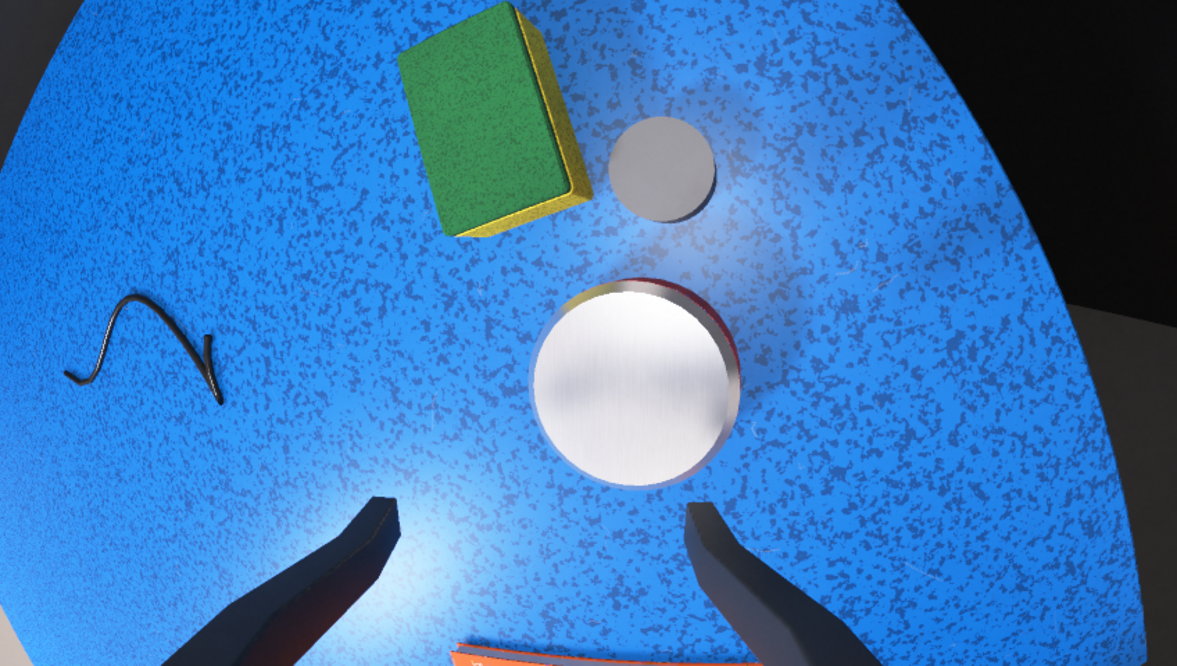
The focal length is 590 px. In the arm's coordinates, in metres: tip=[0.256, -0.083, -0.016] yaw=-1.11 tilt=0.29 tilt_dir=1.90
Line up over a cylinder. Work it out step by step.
Cylinder: at (662, 169)
Where the gripper would land: (594, 452)
Offset right in the picture ≈ 0.022 m
Offset up in the picture ≈ 0.112 m
Picture right, in the arm's axes = (cos(yaw), sin(yaw)) = (cos(-1.11), sin(-1.11)) = (0.445, -0.896)
Picture up, in the arm's axes = (-sin(yaw), cos(yaw)) = (0.896, 0.445)
Move = offset right × picture right + offset up × picture up = 0.022 × (0.445, -0.896) + 0.112 × (0.896, 0.445) = (0.110, 0.030) m
New position = tip + move = (0.256, -0.083) + (0.110, 0.030) = (0.366, -0.053) m
Distance to move = √(0.110² + 0.030²) = 0.114 m
Lined up to begin with (within 0.02 m)? 0.114 ≥ 0.02, so no
